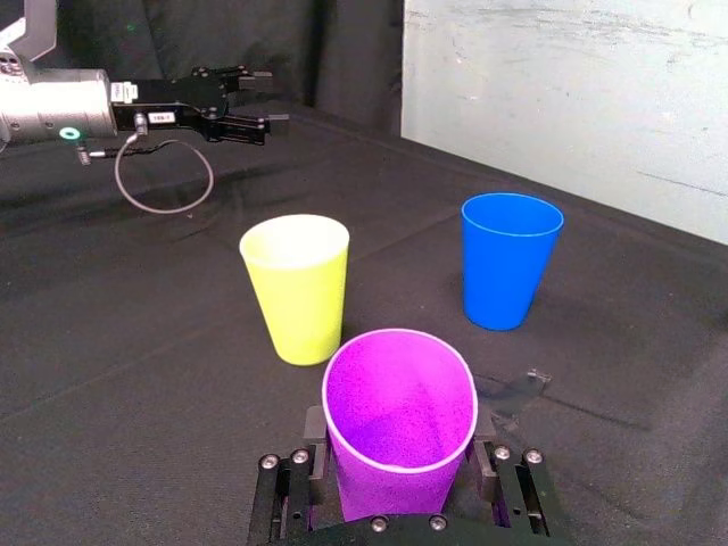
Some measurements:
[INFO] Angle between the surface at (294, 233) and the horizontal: 72 degrees
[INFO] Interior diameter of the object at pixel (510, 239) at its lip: 2.4 inches
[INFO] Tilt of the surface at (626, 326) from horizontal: 0 degrees
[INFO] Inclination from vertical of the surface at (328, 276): 7 degrees
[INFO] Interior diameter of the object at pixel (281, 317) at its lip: 2.3 inches
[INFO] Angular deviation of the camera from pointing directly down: 56 degrees
